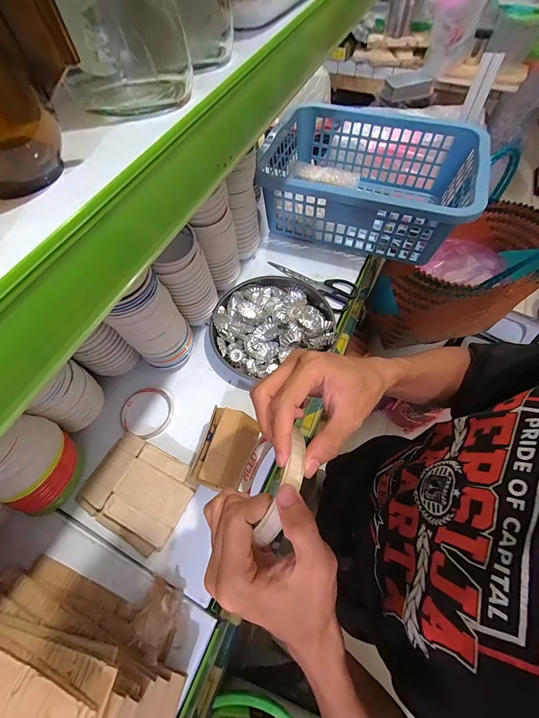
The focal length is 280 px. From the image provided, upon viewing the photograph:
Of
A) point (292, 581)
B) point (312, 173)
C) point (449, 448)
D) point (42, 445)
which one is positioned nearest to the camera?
point (292, 581)

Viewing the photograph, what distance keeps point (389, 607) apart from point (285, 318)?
1.350 feet

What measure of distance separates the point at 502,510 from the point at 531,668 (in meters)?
0.084

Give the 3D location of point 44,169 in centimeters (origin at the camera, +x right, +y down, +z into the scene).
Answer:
(-12.4, -10.4, 15.6)

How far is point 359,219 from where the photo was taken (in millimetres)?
529

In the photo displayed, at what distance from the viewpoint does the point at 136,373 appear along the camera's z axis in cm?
49.6

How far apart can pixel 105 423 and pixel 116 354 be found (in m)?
0.114

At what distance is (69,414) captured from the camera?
408 millimetres

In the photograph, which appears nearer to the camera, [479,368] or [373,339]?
[479,368]

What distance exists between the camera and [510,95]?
4.143 feet

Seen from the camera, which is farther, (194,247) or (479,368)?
(194,247)

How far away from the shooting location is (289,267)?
602mm

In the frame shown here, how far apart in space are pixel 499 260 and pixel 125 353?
900 mm

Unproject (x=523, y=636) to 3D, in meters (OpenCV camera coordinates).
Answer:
(0.151, 0.165, 0.168)

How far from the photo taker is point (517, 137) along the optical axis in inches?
59.11

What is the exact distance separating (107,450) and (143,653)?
0.806 ft

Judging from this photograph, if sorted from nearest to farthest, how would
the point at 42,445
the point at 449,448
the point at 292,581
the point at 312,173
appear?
1. the point at 292,581
2. the point at 449,448
3. the point at 42,445
4. the point at 312,173

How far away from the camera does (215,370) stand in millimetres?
496

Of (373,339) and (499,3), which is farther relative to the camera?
(499,3)

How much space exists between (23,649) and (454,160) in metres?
0.996

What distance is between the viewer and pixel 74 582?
0.357m

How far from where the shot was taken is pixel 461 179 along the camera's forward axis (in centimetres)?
62.6

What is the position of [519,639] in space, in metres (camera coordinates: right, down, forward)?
(0.149, 0.167, 0.169)
